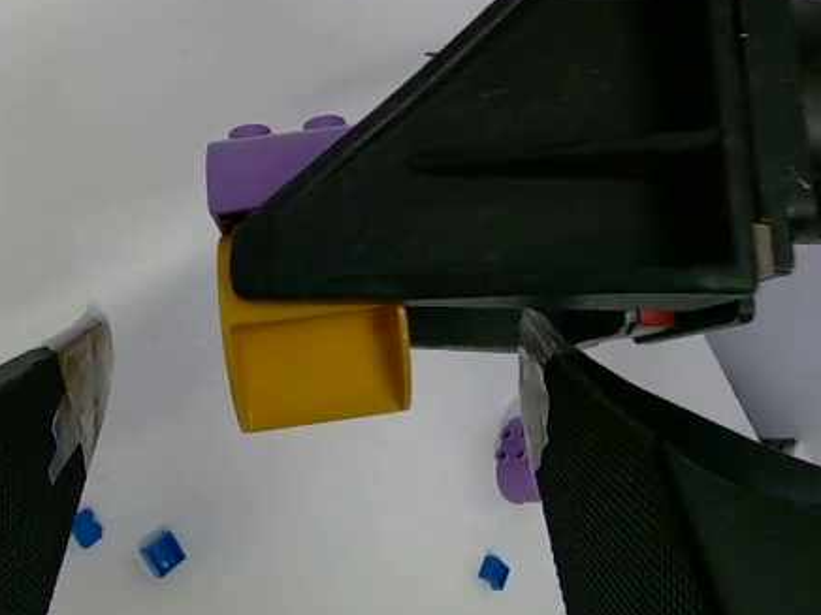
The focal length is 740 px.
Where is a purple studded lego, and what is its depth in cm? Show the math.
Position in the image: (516, 480)
Opposite edges: (504, 427), (521, 502)
Size in the image = sqrt((521 - 504)^2 + (502 - 427)^2) = 77 px
Physical size: about 5.1 cm
Distance = focal length * physical size / size in the image = 740 * 5.1 / 77 = 49.0 cm
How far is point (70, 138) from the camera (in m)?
0.401
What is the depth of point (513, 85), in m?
0.125
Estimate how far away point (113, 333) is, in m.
0.386
